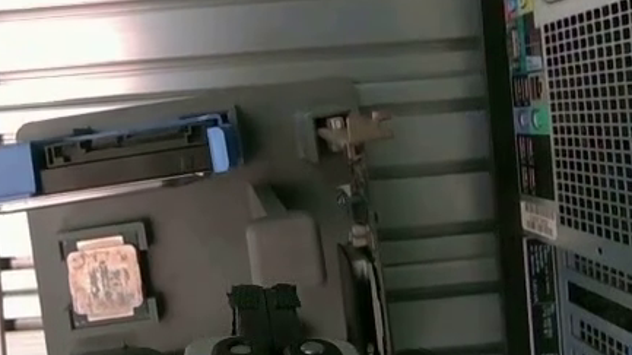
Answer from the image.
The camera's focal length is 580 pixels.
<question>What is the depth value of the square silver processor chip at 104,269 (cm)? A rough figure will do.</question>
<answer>35 cm</answer>
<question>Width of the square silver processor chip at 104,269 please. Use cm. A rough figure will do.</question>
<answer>4 cm</answer>
